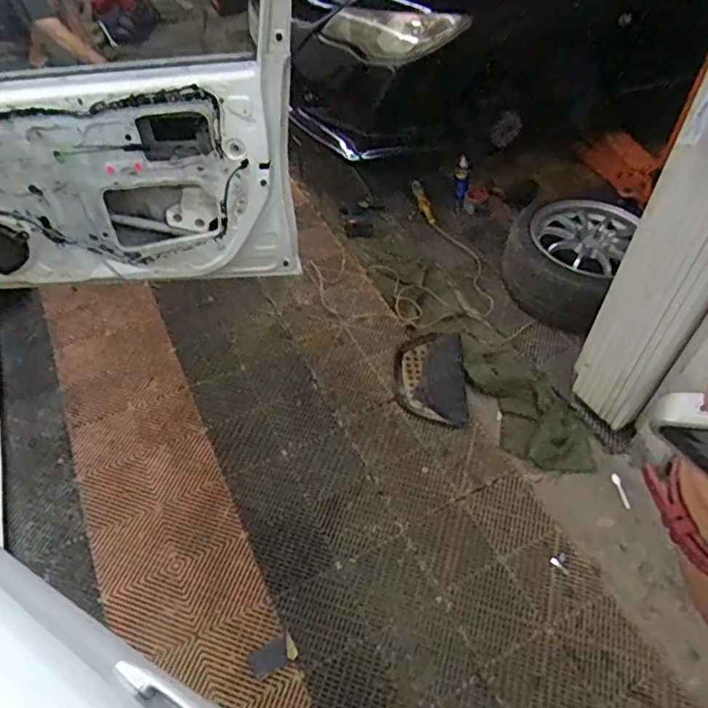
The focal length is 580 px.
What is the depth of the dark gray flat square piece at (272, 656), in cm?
141.4
